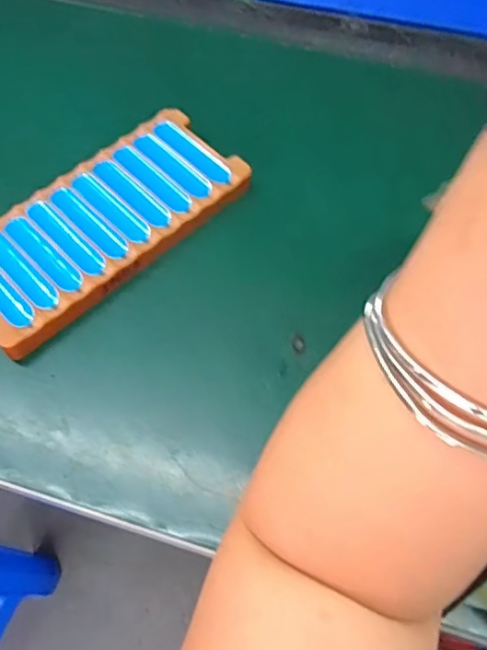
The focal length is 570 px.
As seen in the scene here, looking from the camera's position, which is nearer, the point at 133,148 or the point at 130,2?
the point at 133,148

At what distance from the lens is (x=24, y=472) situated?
267mm

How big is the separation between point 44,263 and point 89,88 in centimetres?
17.8

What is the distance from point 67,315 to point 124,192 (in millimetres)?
82

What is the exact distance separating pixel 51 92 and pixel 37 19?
6.4 cm

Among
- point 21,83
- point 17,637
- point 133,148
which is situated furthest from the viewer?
point 17,637

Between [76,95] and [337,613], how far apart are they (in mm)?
381

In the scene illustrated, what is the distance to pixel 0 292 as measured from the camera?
0.292 meters

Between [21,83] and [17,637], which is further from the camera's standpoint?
[17,637]

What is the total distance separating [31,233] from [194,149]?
110 mm

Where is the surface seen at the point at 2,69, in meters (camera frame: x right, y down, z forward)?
(-0.174, -0.181, 0.405)

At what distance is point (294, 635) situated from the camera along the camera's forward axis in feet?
0.538

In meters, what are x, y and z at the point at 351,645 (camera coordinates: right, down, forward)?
(0.031, 0.096, 0.164)

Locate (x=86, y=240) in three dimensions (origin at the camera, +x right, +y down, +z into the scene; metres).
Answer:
(-0.088, -0.046, 0.312)

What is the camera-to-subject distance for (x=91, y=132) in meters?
0.407

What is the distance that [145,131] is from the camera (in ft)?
1.164

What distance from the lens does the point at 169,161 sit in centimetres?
34.4

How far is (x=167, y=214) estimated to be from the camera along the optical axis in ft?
1.058

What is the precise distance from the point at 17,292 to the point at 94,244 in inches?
1.94

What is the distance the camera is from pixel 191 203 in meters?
0.329

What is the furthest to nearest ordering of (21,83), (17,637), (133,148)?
(17,637)
(21,83)
(133,148)

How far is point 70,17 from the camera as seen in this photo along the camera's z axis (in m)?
0.427
